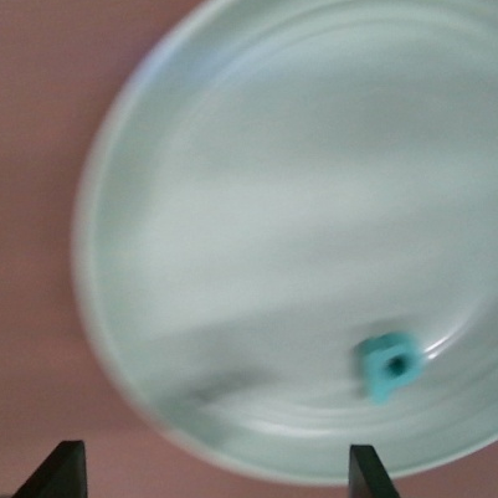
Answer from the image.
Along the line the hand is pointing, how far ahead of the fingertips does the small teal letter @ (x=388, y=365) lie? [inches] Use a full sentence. Projected onto the approach axis, the distance from the fingertips to the small teal letter @ (x=388, y=365) comes to 1.8 inches.
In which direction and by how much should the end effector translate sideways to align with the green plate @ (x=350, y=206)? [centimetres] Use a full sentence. Compared with the fingertips, the green plate @ (x=350, y=206) sits off to the side by 4.7 centimetres right.
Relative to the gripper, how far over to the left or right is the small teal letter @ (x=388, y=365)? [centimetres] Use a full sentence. To line the gripper up with the small teal letter @ (x=388, y=365), it needs to move 7.0 centimetres right.
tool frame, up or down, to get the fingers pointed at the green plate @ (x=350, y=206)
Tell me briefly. Shift up.
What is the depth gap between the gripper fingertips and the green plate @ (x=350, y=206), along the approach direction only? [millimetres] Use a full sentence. Counting only the direction the gripper points, the green plate @ (x=350, y=206) is ahead of the jaw tips by 20 millimetres.
